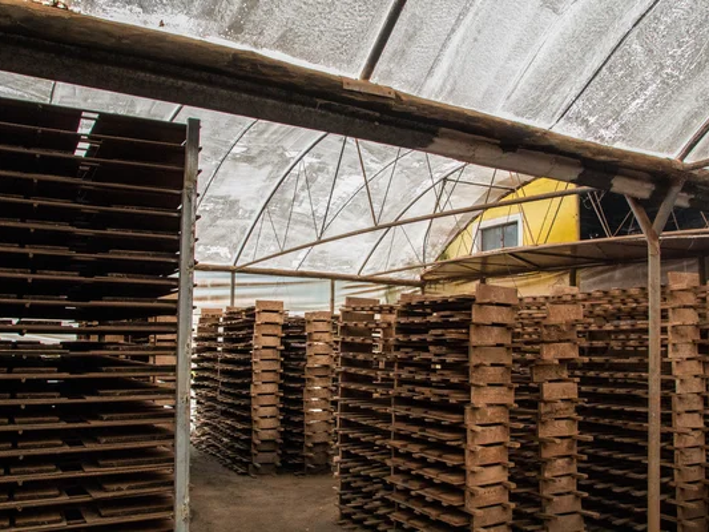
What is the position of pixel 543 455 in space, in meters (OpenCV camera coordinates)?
(2.28, 2.29, 7.47)

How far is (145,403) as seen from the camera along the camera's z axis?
594 centimetres

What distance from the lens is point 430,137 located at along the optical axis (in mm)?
6118

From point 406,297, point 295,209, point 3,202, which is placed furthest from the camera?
point 295,209

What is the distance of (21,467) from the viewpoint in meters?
4.55

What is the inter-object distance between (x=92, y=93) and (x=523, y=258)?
34.5 feet

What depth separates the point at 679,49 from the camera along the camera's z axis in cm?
689

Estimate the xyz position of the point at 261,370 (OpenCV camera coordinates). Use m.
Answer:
(-1.81, 2.03, 11.90)

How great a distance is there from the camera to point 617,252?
44.7ft

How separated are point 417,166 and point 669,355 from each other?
7.26 metres

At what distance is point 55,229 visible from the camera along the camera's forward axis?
4684mm

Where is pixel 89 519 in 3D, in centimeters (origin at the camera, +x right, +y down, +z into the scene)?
(-199, 191, 458)

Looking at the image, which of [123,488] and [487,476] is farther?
[487,476]

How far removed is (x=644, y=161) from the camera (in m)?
7.46

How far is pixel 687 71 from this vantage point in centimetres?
711

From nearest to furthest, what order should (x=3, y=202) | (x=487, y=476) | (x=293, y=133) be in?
(x=3, y=202), (x=487, y=476), (x=293, y=133)

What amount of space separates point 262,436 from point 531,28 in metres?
8.62

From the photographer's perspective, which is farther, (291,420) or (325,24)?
(291,420)

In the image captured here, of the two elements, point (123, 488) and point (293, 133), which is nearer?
point (123, 488)

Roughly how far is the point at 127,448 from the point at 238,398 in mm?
8081

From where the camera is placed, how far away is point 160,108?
9975mm

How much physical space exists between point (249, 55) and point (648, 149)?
5.25 meters

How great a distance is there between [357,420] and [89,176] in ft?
17.5
